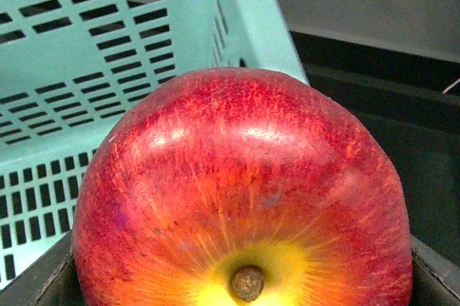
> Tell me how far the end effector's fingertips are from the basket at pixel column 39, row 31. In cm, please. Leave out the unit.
21.8
